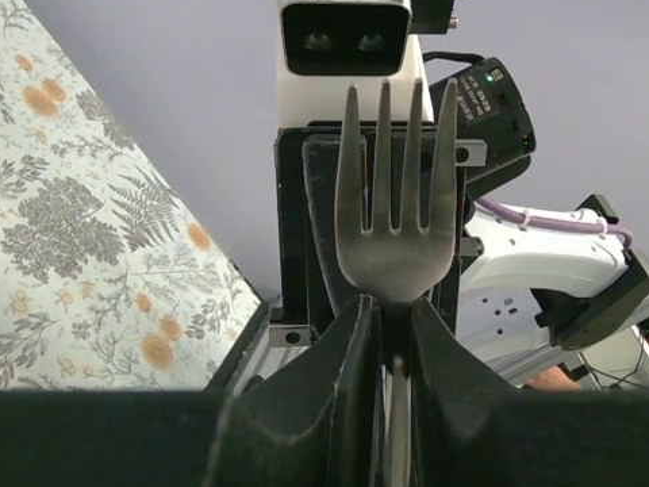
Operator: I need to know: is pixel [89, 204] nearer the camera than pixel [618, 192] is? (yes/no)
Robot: Yes.
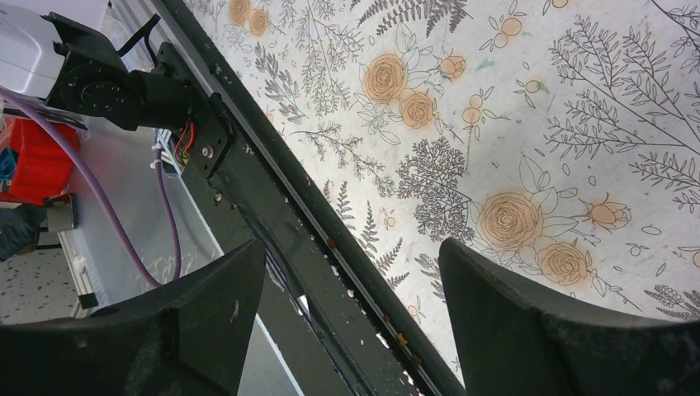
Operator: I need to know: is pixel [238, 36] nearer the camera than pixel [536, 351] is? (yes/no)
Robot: No.
